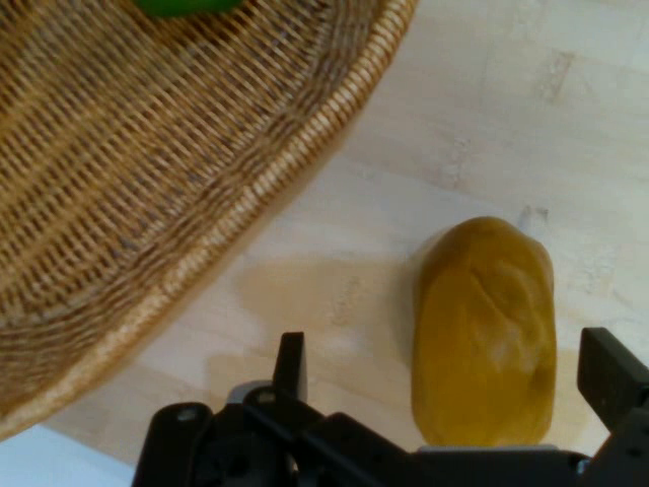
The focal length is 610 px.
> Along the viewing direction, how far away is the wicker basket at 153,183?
roughly 28.3 centimeters
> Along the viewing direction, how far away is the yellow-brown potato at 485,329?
roughly 20.7 centimeters
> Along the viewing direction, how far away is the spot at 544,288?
roughly 21.3 centimeters
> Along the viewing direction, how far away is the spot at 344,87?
roughly 19.8 centimeters
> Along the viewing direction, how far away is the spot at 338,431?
roughly 11.1 centimeters
